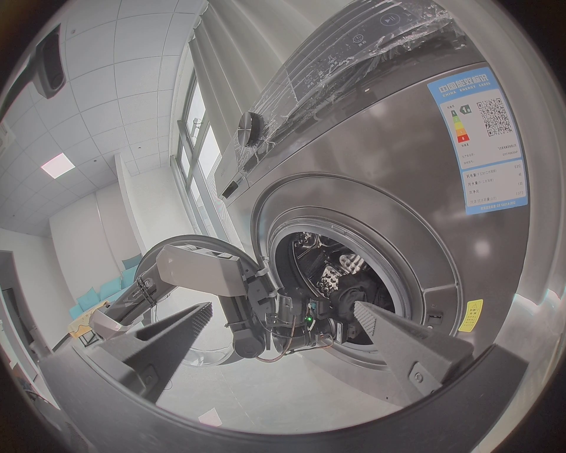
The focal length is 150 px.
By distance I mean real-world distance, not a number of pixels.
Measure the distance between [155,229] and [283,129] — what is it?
12.817 feet

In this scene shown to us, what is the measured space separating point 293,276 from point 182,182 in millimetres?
3958

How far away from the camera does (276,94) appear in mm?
164

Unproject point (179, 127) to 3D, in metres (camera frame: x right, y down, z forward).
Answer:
(-1.826, -1.742, 2.097)

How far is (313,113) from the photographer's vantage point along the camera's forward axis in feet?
0.457

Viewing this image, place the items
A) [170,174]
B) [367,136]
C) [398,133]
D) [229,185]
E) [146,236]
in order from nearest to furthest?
[398,133] < [367,136] < [229,185] < [146,236] < [170,174]

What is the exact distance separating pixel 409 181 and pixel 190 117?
298.0 centimetres

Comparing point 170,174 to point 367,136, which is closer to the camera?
point 367,136

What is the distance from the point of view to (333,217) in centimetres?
19.4

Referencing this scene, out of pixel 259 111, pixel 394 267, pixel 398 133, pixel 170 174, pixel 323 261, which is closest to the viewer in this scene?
pixel 398 133

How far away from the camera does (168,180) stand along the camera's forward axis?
123.11 inches

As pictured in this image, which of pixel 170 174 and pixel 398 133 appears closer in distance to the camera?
pixel 398 133

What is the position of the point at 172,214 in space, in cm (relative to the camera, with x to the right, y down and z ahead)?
(-259.8, -26.3, 312.9)

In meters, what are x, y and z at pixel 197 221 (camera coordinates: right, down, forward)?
(-2.066, -0.099, 3.415)

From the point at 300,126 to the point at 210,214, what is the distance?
8.821 feet

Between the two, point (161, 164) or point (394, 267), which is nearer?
point (394, 267)

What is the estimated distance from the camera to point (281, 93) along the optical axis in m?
0.158

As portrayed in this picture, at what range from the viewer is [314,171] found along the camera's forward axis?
0.179 metres

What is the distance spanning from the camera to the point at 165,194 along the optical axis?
10.061 feet

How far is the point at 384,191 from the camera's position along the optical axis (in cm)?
12.7

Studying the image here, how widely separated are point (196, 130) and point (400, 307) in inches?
107.98

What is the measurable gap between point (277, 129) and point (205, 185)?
8.766 ft

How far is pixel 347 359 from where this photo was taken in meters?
0.291
